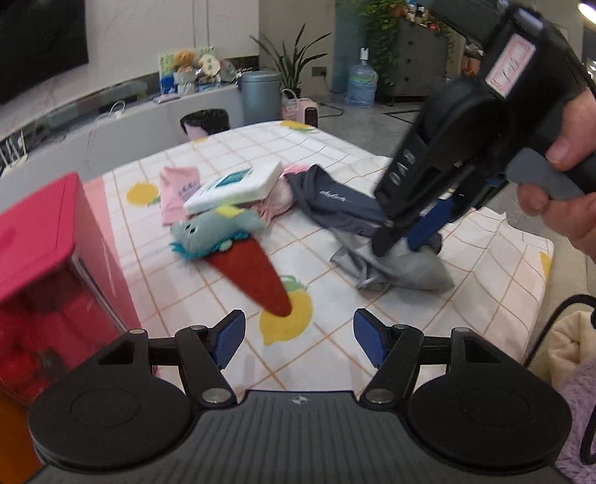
Question: Give me the depth of pixel (256, 31). In meters, please. Digits only.
Answer: 1.539

Question: Please report the distance between the lens and the carrot toy located at (231, 253). In meters, please. Digits only.
Answer: 0.235

Question: Which sits in front relative to the camera, pixel (312, 368) or pixel (126, 120)?
Answer: pixel (312, 368)

Question: please estimate depth for pixel (354, 241)
In meters, please. Digits only.
Answer: 0.251

Question: What's the camera depth reading for pixel (162, 121)? In meters, please. Digits only.
Answer: 1.329

Question: I need to know: is pixel (452, 245) nearer the camera than pixel (389, 366) is?
Answer: no

Question: What distance is there between pixel (452, 245) and the carrot toy located at (231, 253)? In meters, please. Digits only.
Answer: 0.227

